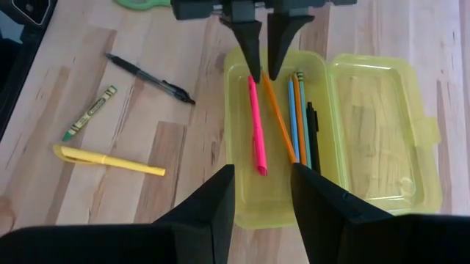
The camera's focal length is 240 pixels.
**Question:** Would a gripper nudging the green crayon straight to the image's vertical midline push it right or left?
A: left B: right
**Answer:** B: right

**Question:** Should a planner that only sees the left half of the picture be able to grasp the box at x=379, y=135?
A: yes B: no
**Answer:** B: no

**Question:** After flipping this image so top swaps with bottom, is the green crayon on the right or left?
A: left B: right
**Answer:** A: left

